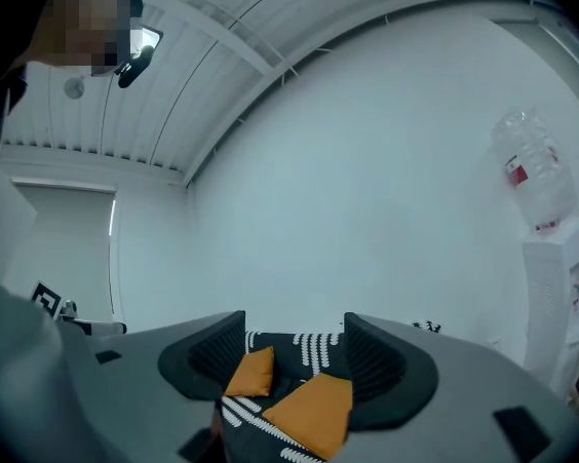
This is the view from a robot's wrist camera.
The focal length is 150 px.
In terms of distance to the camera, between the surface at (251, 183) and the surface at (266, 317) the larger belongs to the surface at (251, 183).
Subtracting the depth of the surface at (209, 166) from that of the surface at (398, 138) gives -3.9 ft.
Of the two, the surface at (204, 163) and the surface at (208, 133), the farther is the surface at (204, 163).
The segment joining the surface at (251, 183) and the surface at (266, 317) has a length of 3.5 ft.
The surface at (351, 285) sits 2.4 ft from the camera.
